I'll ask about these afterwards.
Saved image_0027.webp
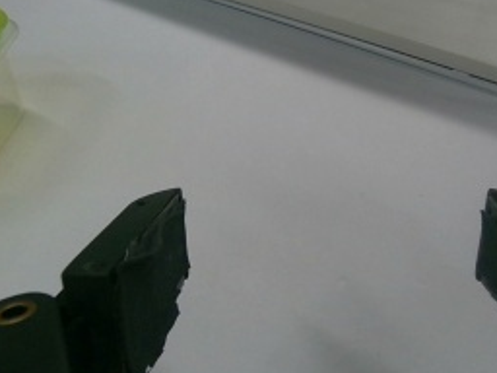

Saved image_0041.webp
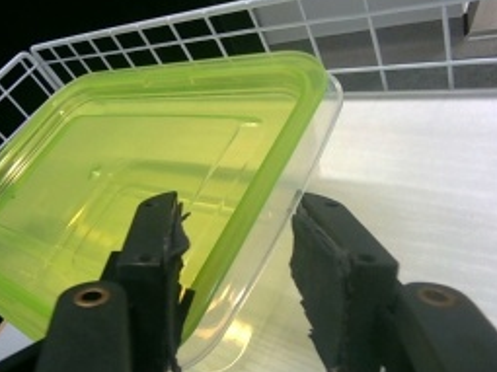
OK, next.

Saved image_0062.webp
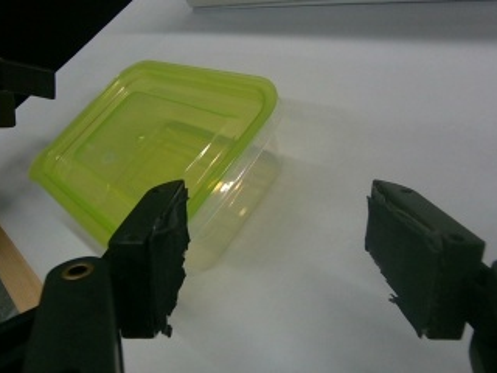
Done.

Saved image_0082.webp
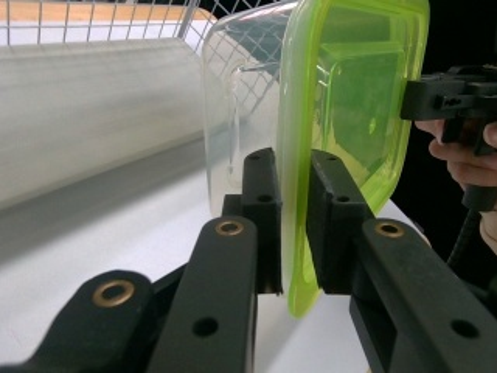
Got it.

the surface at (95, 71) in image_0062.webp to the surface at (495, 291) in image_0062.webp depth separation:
33 centimeters
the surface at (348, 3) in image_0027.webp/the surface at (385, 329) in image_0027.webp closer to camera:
the surface at (385, 329) in image_0027.webp
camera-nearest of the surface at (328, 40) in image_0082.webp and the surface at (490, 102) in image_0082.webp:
the surface at (328, 40) in image_0082.webp
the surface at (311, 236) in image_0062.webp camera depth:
17 centimeters
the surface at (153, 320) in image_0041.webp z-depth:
7 centimeters
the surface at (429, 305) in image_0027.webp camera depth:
15 centimeters
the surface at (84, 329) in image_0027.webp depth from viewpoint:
7 centimeters
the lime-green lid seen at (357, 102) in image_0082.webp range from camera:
19 centimeters
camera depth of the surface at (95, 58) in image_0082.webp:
37 centimeters
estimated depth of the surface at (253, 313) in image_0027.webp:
15 centimeters
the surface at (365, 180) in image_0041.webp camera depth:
41 centimeters
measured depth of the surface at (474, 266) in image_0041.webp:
32 centimeters
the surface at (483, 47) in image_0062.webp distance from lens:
19 centimeters
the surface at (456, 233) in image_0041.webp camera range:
34 centimeters
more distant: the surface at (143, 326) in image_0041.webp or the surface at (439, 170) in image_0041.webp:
the surface at (439, 170) in image_0041.webp
